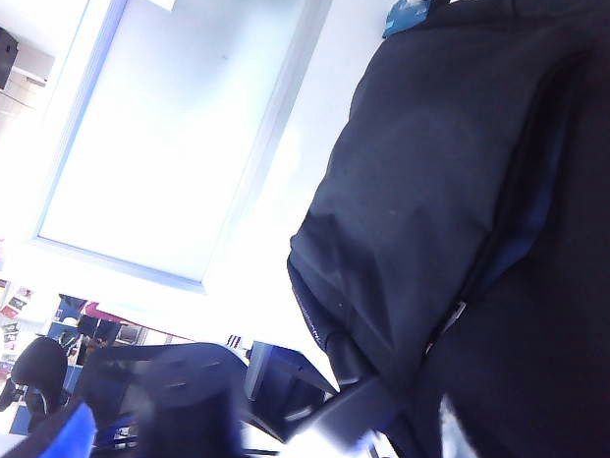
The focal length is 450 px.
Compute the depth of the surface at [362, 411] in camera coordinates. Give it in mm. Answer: 211
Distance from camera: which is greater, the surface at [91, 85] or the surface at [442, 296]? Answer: surface at [91, 85]
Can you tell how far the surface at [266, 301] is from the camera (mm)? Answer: 717
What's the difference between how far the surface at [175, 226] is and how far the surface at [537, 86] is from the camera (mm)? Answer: 412
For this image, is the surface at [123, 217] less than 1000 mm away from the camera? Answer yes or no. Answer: yes
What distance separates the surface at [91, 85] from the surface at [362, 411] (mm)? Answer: 561
